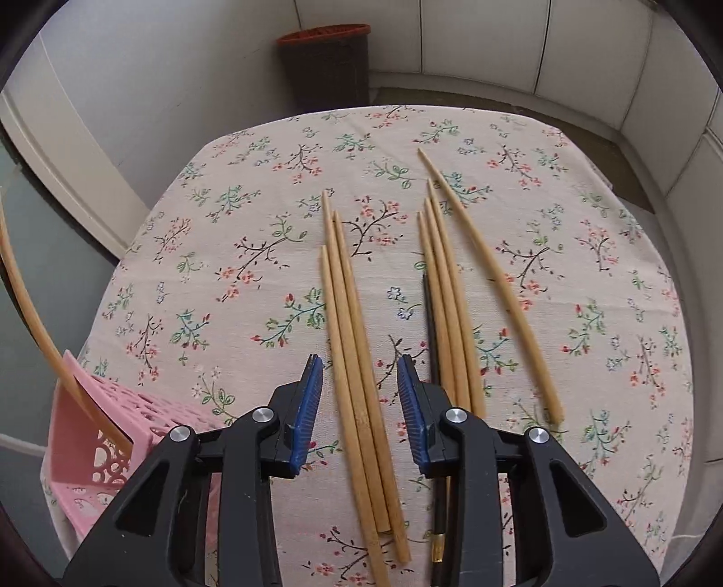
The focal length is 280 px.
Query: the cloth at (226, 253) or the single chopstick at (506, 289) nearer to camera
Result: the single chopstick
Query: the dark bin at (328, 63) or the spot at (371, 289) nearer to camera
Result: the spot at (371, 289)
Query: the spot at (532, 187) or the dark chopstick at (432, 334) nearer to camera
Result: the dark chopstick at (432, 334)
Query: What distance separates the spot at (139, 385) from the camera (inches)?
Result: 6.4 inches
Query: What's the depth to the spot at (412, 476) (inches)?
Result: 5.0 inches
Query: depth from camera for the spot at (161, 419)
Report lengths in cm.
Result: 8.9 centimeters
